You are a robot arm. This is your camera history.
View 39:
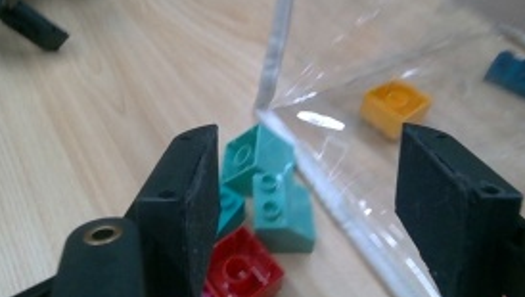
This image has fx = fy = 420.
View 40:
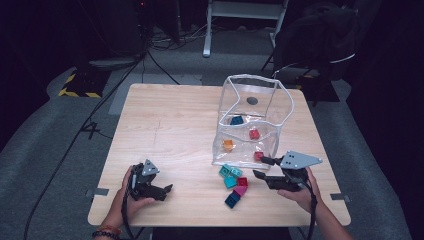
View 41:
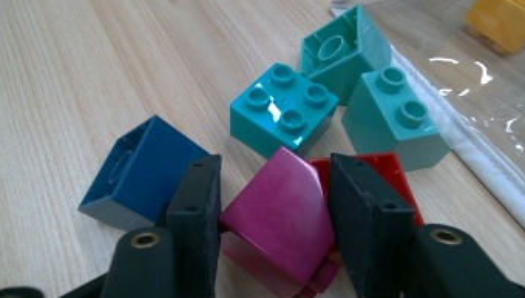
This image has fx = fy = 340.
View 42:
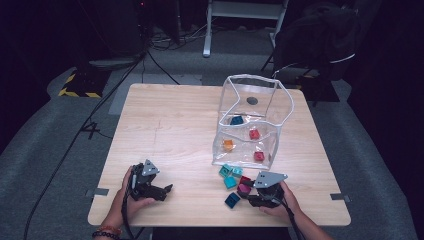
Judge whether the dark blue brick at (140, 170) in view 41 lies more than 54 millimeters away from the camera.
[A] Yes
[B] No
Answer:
A
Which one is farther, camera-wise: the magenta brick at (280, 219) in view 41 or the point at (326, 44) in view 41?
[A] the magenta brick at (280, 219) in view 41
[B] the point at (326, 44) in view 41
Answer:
B
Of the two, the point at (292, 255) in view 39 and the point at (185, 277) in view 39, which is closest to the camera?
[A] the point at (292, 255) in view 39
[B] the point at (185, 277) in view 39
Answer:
B
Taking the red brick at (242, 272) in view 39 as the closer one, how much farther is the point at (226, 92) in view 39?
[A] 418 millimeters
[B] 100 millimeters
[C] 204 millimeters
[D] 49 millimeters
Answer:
B
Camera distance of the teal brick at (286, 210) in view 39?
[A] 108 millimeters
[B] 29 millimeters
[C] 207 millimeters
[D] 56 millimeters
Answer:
C
